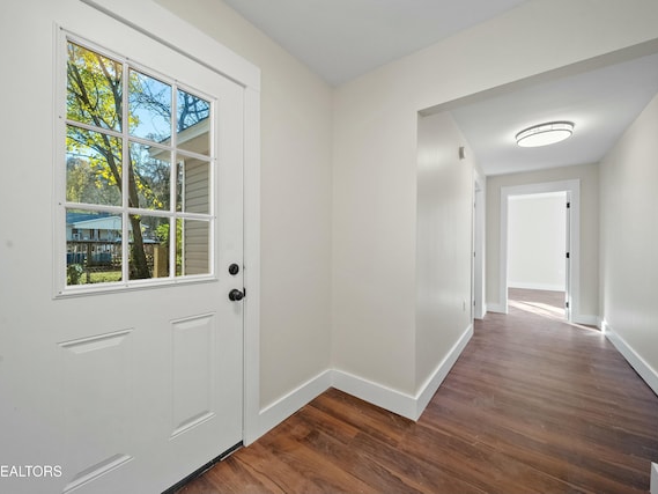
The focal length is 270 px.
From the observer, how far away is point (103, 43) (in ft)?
3.36

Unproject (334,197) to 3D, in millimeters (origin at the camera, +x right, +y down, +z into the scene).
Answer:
(45, -397, 2155)

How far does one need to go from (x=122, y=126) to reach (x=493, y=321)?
4.85 metres

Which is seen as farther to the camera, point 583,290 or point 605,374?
point 583,290

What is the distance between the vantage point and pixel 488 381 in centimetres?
233

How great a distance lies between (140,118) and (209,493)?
5.58ft

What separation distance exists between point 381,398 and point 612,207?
148 inches

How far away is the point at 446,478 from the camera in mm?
1336

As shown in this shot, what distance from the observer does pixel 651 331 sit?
2310 mm

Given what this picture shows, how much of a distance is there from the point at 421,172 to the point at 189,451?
2.05 metres

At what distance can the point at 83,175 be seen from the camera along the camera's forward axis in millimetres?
1007

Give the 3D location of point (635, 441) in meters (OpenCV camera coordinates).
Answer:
(1.82, 1.15, 1.61)

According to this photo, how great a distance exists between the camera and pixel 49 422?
36.4 inches

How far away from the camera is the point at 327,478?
1.32 meters

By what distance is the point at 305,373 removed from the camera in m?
1.95

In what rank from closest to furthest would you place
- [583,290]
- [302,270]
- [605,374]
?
[302,270] < [605,374] < [583,290]

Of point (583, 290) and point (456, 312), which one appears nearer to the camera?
point (456, 312)

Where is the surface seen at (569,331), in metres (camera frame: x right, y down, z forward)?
(3.26, 1.15, 3.69)

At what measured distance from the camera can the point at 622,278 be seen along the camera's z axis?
9.79 ft

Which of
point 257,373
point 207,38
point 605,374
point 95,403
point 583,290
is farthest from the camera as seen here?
point 583,290

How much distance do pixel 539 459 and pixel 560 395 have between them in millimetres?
928

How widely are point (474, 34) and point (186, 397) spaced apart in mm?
2458

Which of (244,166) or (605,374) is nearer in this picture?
(244,166)
